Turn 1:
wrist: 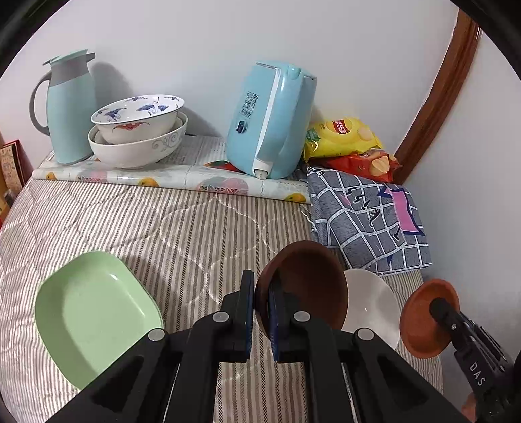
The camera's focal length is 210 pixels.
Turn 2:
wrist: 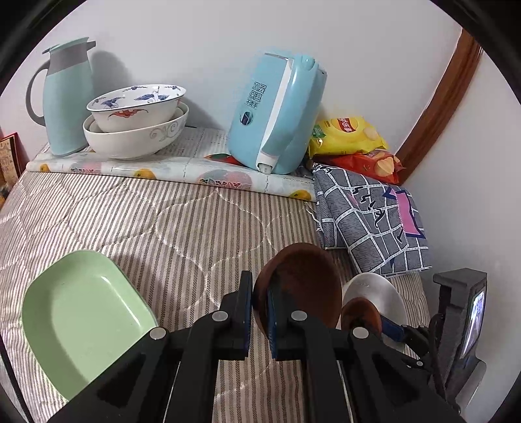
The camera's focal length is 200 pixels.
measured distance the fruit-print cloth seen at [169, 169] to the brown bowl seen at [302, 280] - 9.4 inches
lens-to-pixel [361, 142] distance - 13.3 inches
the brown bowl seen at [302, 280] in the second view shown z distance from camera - 5.2 inches
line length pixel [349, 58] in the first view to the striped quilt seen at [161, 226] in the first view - 19.5 inches
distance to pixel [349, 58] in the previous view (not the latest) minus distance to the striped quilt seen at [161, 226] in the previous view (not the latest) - 2.5 inches
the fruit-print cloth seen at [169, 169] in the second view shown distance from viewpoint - 10.4 inches
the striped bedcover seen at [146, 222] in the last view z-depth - 9.1 inches
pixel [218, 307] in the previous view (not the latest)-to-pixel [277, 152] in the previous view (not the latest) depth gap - 2.7 inches
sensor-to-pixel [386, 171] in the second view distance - 12.1 inches
